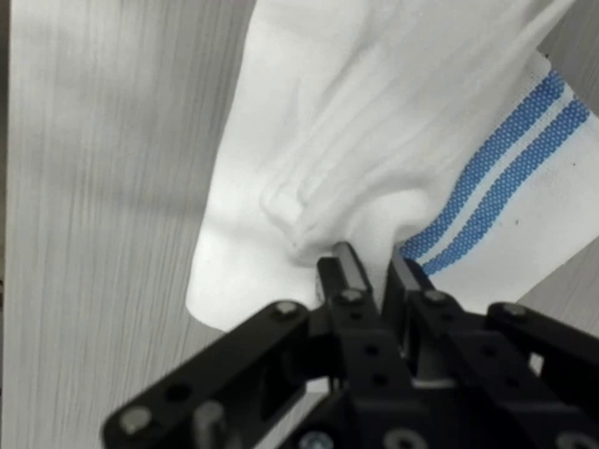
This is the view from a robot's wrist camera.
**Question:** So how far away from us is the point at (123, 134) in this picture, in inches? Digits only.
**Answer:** 6.9

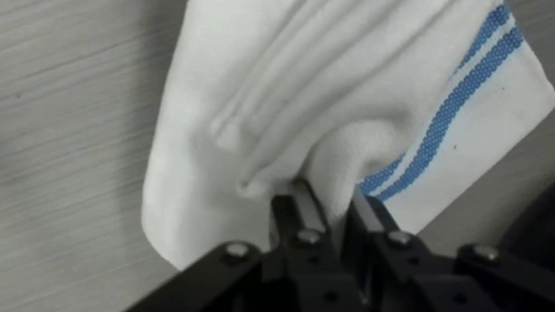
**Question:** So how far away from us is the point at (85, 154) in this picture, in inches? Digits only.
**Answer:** 8.3

